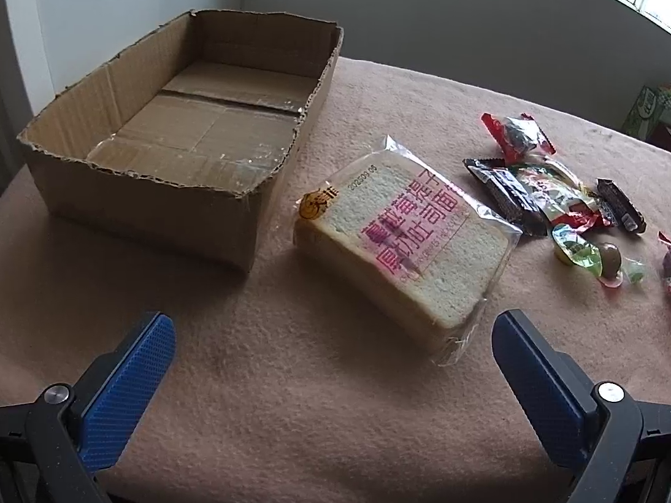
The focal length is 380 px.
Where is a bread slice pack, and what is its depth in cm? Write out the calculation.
Location: (391, 225)
Edges: (332, 176), (484, 301)
Size in the image = √((484 − 332)² + (301 − 176)²) = 197 px
Actual size ≈ 10.7 cm
Depth = focal length × actual size ÷ size in the image = 380 × 10.7 ÷ 197 = 20.6 cm
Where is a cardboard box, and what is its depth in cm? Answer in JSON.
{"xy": [176, 145], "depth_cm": 27.0}
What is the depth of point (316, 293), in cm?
20.1
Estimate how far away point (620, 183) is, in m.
0.345
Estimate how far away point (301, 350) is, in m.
0.176
